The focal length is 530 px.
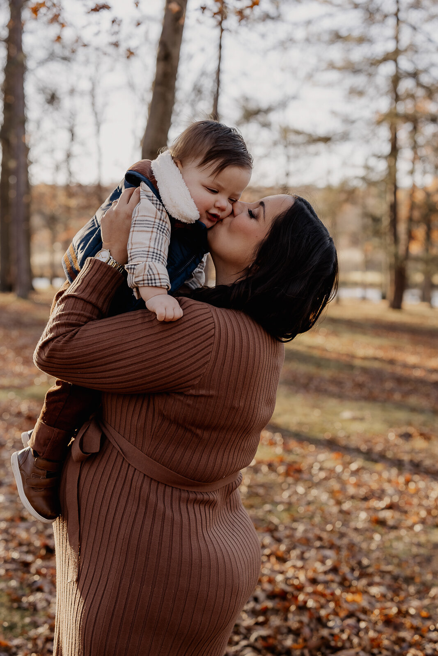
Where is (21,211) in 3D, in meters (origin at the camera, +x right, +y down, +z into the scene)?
(-6.25, -3.70, 16.67)

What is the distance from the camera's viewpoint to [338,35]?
54.2ft

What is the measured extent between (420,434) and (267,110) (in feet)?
35.2

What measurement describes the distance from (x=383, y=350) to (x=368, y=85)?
10.00m

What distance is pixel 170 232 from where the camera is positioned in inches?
77.1

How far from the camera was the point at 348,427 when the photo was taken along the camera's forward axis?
8258 millimetres

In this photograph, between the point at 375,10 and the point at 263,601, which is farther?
the point at 375,10

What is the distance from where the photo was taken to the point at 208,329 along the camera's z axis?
5.50ft

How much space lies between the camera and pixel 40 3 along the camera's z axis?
377 centimetres

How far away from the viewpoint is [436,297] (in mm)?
47531

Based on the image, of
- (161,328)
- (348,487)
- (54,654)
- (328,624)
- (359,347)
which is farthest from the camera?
(359,347)

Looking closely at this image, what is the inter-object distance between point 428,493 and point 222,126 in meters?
5.36

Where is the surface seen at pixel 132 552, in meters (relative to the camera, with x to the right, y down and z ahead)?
(-0.28, 0.73, 1.70)

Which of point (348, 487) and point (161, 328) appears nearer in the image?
point (161, 328)

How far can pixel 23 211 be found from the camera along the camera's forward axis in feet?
55.0

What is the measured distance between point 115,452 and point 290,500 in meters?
4.41

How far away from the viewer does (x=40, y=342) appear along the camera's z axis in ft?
5.56

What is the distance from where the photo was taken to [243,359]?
173cm

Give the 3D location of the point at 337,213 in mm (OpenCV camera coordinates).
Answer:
(4976, -4812, 22172)

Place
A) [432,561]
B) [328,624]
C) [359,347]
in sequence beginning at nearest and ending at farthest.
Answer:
[328,624] → [432,561] → [359,347]

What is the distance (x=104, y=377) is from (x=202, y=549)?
26.5 inches

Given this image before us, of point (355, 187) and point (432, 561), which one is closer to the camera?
point (432, 561)

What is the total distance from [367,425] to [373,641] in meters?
4.90
